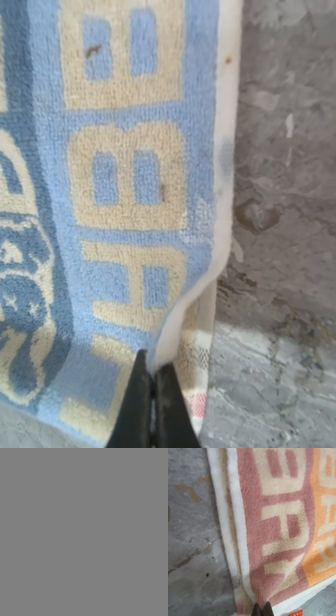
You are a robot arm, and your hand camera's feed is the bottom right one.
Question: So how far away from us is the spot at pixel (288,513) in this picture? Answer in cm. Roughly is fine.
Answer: roughly 9 cm

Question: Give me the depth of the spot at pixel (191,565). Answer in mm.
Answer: roughly 75 mm

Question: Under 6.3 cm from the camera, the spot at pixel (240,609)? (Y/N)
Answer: N

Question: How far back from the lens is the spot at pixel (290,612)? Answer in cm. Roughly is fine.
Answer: roughly 12 cm

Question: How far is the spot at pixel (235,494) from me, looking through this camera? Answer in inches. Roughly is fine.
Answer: roughly 3 in

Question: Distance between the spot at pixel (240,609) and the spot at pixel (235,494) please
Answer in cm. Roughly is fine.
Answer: roughly 8 cm

